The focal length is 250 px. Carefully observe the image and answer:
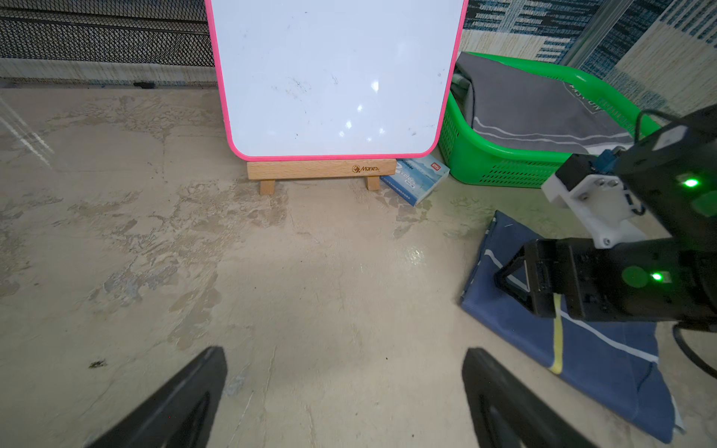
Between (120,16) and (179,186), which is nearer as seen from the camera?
(179,186)

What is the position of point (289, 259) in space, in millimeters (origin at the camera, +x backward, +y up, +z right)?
(-299, -46, -69)

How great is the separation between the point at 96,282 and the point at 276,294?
183mm

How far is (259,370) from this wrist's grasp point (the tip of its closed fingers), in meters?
0.181

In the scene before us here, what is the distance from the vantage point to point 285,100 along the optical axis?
11.25 inches

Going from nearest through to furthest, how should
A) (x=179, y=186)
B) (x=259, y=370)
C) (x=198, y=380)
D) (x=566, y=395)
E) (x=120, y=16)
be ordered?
(x=198, y=380)
(x=259, y=370)
(x=566, y=395)
(x=179, y=186)
(x=120, y=16)

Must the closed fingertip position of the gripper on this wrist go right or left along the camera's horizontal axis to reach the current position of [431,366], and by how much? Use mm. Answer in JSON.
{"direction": "right", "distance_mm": 87}

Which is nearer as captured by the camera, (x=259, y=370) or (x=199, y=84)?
(x=259, y=370)

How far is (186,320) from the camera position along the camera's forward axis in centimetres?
24.9

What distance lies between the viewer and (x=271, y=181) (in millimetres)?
336

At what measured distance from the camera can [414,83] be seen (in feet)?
1.003

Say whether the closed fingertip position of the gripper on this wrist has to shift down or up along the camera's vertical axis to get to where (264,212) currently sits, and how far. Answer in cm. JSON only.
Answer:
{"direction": "up", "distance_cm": 5.7}

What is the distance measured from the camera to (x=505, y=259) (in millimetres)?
335

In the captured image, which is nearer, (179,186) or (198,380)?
(198,380)

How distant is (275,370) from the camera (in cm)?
23.6

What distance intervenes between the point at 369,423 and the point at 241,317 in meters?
0.152

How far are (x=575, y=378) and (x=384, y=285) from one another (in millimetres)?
214

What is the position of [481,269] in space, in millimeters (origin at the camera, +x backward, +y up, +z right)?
(-319, -62, 171)

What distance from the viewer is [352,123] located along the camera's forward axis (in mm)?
313

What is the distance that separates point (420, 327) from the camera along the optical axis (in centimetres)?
27.6

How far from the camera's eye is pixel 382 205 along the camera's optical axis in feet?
1.197

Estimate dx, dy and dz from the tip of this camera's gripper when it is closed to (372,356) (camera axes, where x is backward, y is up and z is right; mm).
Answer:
(-158, -81, 26)

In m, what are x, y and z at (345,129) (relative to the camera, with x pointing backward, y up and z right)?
(-0.314, 0.103, -0.002)

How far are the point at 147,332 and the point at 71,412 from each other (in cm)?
6.7

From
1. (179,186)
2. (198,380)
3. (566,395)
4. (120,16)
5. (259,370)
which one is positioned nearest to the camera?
(198,380)

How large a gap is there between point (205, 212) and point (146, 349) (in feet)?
0.493

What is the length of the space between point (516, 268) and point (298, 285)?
24.3 cm
